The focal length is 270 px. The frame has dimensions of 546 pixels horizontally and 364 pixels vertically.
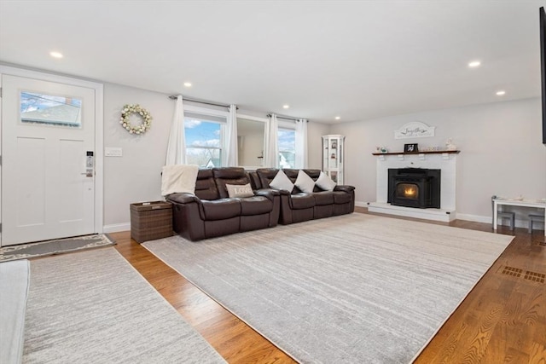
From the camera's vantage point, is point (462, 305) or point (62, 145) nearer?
point (462, 305)

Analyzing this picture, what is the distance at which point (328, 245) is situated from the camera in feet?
11.4

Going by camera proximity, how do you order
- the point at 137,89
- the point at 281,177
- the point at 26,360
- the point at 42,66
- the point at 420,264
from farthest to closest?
the point at 281,177, the point at 137,89, the point at 42,66, the point at 420,264, the point at 26,360

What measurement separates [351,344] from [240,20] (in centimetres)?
262

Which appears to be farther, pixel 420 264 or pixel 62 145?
pixel 62 145

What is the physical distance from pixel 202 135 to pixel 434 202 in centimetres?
513

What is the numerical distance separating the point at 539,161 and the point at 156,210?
6.43 metres

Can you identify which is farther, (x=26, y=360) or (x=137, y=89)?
(x=137, y=89)

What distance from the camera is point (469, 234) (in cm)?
421

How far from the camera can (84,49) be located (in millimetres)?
2998

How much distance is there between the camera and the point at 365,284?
2330 mm

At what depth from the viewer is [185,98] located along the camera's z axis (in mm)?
4961

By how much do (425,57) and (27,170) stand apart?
521 centimetres

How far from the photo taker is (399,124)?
6555 mm

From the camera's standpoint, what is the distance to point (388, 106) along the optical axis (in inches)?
224

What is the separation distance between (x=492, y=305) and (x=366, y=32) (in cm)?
254

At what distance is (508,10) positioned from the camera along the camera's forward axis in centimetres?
220

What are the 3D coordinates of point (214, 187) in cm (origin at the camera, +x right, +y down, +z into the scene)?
(-102, 10, 470)

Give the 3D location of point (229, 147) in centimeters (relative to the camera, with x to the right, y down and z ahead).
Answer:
(-88, -70, 551)

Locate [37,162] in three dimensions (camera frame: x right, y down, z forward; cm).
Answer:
(-317, -26, 364)

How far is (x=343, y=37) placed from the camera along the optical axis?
2693 mm

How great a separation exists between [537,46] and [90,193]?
5862 millimetres

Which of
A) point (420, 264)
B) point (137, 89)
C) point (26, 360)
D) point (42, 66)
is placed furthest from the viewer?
point (137, 89)
